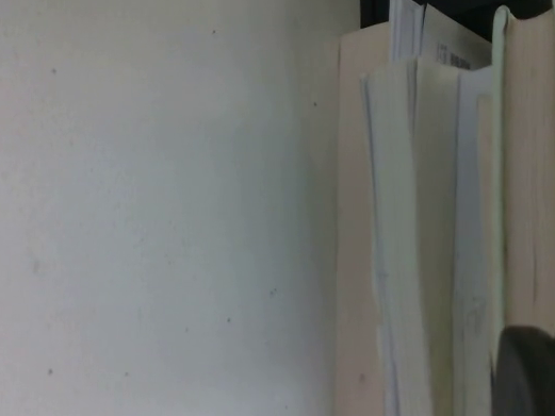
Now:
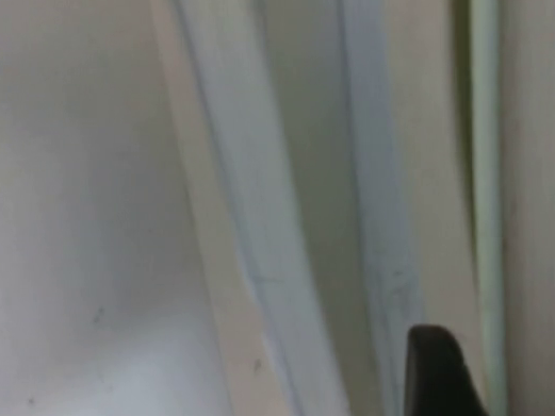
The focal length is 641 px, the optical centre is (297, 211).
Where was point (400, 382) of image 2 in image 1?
[467, 379]
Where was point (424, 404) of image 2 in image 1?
on the gripper
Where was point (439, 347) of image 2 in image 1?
on the gripper
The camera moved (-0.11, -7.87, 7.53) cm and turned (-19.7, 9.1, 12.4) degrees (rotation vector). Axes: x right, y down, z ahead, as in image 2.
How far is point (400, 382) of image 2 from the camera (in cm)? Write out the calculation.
Match in image 1: (467, 379)
Lens distortion: small
With the camera's turn undone = (467, 379) rotated by (19.7, -9.1, -12.4) degrees = (366, 127)
Parallax in y = 127 - 382 = -255 px
Pixels from centre = 127 - 211 = -84 px
Depth = (focal length * move down - pixels from centre * move ahead) / parallax = (641 * (-7.87) - (-84) * 7.53) / (-255) = (-5044.67 - (-632.52)) / (-255) = -4412.15 / (-255) = 17.3 cm
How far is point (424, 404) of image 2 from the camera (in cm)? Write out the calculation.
Match in image 1: it moves with the camera, so can't triangulate
Depth: about 8.4 cm
